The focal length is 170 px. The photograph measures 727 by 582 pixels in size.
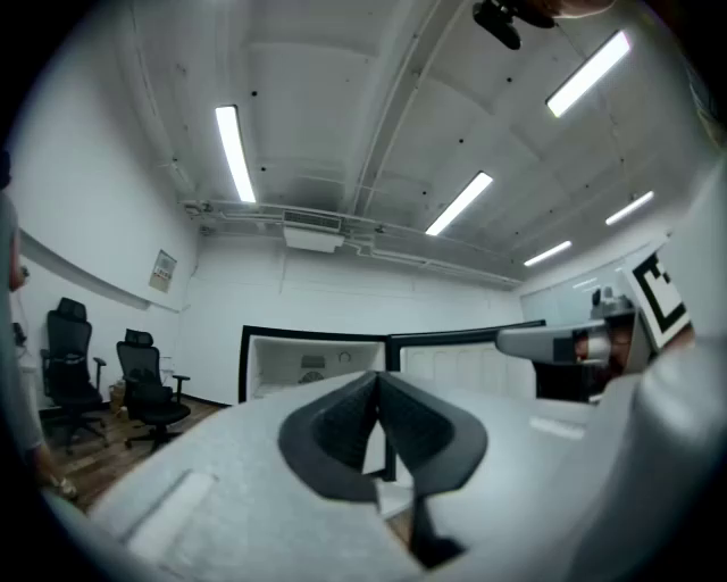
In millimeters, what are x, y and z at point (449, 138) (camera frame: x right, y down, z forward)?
(1026, -1926, 1623)

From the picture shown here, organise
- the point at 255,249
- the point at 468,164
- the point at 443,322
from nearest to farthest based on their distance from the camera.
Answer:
1. the point at 468,164
2. the point at 255,249
3. the point at 443,322

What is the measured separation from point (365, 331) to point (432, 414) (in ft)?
9.615

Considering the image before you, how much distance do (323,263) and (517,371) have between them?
304.1 centimetres

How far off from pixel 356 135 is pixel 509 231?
369.7 centimetres

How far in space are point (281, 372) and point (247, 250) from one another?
302.5 centimetres

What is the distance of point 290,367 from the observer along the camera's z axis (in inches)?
22.08

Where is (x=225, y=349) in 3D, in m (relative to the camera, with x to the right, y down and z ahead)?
(-2.260, 0.945, 2.180)

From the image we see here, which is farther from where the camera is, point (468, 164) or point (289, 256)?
point (289, 256)

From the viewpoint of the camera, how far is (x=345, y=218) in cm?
274.5

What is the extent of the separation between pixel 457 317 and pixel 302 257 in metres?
3.413

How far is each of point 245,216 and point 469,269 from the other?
14.689 ft

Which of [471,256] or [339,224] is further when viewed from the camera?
[471,256]

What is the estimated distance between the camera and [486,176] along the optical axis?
1.445 meters

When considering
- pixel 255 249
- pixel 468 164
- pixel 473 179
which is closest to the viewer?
pixel 473 179

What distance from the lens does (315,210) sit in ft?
7.295

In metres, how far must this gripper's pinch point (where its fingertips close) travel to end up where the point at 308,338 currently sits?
0.375

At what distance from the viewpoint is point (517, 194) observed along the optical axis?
2.220 meters

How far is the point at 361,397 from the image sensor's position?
9.0cm

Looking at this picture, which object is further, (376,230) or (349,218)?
(349,218)

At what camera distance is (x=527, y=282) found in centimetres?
399.5

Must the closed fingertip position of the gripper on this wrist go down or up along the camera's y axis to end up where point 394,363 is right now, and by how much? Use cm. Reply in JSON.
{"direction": "down", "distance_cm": 15.1}

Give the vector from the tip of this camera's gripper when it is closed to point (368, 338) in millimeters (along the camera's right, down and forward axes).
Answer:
(-6, 93, 398)

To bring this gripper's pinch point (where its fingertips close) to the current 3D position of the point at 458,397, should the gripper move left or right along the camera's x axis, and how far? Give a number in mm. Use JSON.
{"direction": "right", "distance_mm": 37}

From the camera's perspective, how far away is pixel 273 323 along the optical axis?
252.5 centimetres

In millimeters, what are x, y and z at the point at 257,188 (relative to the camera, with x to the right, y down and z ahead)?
(-1750, -1615, 2200)

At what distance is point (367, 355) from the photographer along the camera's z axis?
583 mm
